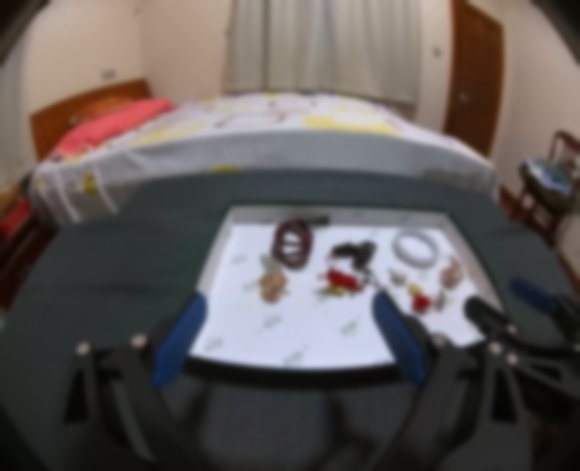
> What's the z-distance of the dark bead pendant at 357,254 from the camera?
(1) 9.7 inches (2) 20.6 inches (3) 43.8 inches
1
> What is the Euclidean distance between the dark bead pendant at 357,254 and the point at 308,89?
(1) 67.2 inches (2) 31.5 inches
1
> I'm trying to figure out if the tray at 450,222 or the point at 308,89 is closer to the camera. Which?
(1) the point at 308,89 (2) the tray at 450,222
2
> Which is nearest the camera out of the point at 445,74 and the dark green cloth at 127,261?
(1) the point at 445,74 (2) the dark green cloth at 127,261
2
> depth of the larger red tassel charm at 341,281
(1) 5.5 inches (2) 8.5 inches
2
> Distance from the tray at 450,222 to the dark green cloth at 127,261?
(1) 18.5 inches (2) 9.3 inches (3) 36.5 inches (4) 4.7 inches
1
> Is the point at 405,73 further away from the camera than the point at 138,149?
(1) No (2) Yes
2
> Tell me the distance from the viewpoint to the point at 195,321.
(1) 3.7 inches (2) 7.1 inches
1
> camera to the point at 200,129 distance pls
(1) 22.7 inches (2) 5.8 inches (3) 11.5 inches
1
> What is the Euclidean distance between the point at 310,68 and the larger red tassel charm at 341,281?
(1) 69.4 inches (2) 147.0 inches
1
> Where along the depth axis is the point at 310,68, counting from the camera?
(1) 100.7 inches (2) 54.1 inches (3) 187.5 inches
2
